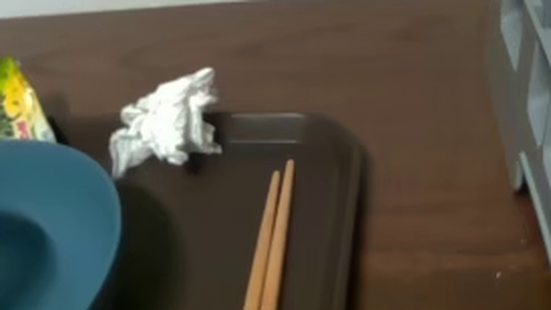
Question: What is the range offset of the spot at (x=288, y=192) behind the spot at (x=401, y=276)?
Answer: Depth difference is 5.5 centimeters.

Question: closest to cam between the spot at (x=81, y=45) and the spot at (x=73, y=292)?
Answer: The spot at (x=73, y=292) is closer to the camera.

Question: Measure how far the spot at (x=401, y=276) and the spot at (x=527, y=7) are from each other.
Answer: I'd say 14.7 centimeters.

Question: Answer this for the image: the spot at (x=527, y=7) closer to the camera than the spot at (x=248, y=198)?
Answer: yep

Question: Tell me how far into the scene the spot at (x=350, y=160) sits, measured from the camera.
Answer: Estimated at 39.0 centimeters.

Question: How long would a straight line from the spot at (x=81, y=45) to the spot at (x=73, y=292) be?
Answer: That's roughly 31.8 centimeters.

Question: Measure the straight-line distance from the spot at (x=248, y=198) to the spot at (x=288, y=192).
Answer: The distance is about 2.4 centimeters.

